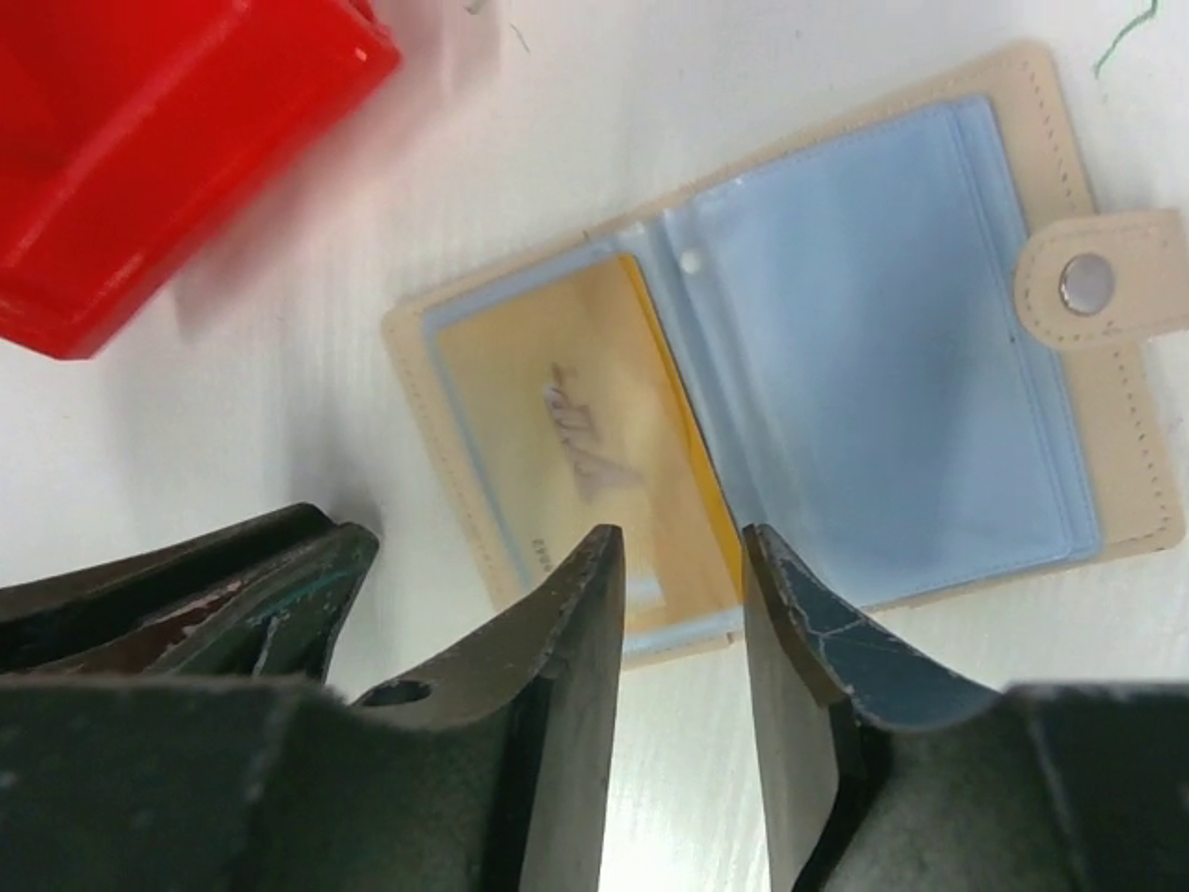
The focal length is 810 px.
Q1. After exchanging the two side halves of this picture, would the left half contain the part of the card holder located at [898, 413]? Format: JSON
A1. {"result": "yes"}

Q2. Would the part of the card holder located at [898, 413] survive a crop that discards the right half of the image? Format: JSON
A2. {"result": "no"}

